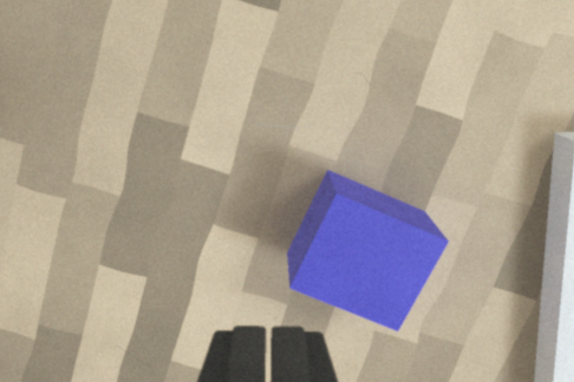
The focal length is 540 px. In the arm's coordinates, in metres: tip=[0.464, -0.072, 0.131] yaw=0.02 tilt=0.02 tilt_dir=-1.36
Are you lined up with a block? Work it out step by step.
Block: at (364, 251)
Going straight down, the gripper lands at: (268, 204)
Offset right in the image ≈ 0.036 m
Offset up in the image ≈ -0.007 m
Image right, in the arm's axes = (cos(yaw), sin(yaw)) = (cos(0.02), sin(0.02)) = (1.000, 0.020)
Image up, in the arm's axes = (-sin(yaw), cos(yaw)) = (-0.020, 1.000)
Move = offset right × image right + offset up × image up = 0.036 × (1.000, 0.020) + (-0.007) × (-0.020, 1.000) = (0.036, -0.006) m
Target = tip + move = (0.464, -0.072) + (0.036, -0.006) = (0.500, -0.078) m
Length of the move = √(0.036² + (-0.006)²) = 0.036 m
Lined up (within 0.02 m)? 0.036 ≥ 0.02, so no
